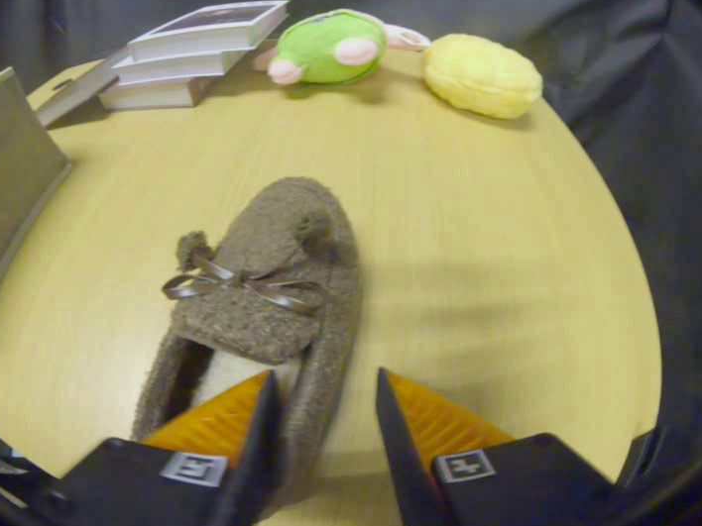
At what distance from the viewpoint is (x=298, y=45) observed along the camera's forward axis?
0.971 ft

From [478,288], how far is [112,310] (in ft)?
0.93

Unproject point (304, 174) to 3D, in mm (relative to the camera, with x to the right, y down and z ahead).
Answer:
(-41, -91, 280)

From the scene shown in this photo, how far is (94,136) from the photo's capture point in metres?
0.30

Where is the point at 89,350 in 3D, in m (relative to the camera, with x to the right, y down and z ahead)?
(-0.199, 0.080, 0.183)

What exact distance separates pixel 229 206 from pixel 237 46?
0.757 ft

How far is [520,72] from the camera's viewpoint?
0.30 metres

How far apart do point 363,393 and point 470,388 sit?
0.07 m

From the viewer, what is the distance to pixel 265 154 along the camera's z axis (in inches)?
11.44

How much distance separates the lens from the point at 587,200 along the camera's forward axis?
298 millimetres

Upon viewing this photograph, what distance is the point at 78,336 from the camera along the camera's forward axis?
18.6cm

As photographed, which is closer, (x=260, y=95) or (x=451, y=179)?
(x=451, y=179)

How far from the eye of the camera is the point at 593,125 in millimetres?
561

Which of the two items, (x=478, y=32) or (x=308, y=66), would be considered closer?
(x=308, y=66)

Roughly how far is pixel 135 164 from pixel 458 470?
0.38 meters

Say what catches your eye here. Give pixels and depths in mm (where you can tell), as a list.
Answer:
- brown fuzzy slipper (271, 299)
- green plush toy (331, 47): 288 mm
- round wooden table (484, 261): 248 mm
- yellow plush (482, 74): 307 mm

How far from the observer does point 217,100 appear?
33.8 cm

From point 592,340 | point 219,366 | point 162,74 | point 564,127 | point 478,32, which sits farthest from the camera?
point 478,32
